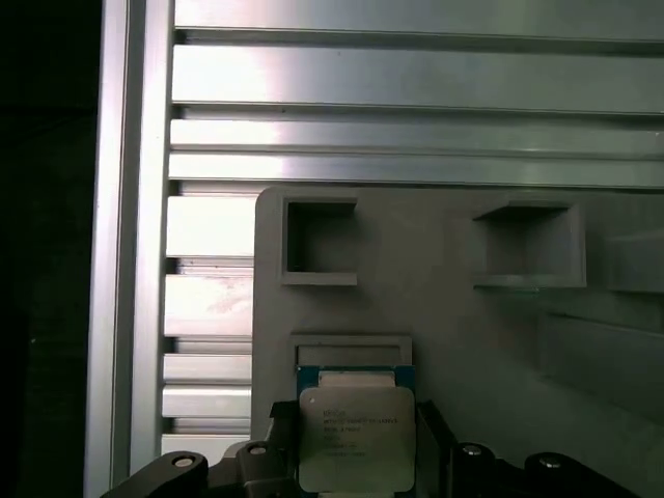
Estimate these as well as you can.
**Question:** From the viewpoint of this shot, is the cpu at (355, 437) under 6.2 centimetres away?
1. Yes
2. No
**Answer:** 2.

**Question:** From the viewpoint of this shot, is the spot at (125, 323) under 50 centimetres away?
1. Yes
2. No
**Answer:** 1.

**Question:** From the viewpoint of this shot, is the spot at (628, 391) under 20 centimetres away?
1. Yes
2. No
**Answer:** 1.

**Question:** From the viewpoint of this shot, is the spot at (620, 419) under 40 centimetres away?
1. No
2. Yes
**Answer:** 2.

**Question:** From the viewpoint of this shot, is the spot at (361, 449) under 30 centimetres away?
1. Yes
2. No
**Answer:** 1.

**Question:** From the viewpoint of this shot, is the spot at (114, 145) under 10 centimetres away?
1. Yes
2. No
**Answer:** 2.

